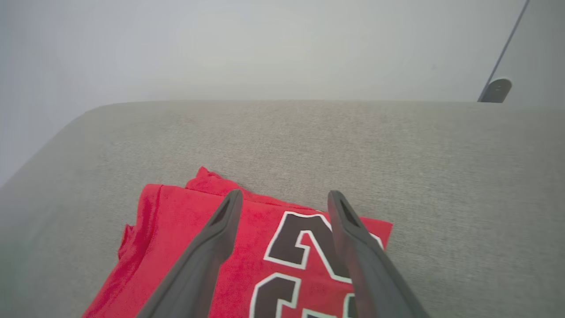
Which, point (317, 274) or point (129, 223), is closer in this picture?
point (317, 274)

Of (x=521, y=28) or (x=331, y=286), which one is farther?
(x=521, y=28)

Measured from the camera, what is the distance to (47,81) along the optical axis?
775mm

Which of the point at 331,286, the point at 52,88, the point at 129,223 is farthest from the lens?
the point at 52,88

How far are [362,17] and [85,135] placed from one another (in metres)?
0.59

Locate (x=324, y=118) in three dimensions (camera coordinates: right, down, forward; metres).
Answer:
(0.057, -0.080, 0.307)

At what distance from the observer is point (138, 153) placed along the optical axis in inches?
13.25

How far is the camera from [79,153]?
1.285 feet

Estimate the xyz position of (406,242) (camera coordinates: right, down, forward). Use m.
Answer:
(0.099, 0.055, 0.176)

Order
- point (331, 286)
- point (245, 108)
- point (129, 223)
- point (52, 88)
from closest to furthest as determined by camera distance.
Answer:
point (331, 286), point (129, 223), point (245, 108), point (52, 88)

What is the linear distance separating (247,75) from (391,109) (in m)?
0.38

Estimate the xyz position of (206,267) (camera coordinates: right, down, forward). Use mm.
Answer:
(-25, 29, 69)

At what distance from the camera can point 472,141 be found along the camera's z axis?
228 mm

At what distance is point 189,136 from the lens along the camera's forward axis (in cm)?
33.7

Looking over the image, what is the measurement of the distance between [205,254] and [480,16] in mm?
504

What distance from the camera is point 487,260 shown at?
157 mm

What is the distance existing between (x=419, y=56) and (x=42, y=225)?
0.67m

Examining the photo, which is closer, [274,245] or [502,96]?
[274,245]

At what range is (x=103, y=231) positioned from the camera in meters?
0.26

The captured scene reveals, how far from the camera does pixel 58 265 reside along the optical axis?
24.4 cm

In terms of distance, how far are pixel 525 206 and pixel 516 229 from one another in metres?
0.03

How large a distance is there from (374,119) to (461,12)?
0.25 m

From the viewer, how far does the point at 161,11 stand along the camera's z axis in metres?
0.48
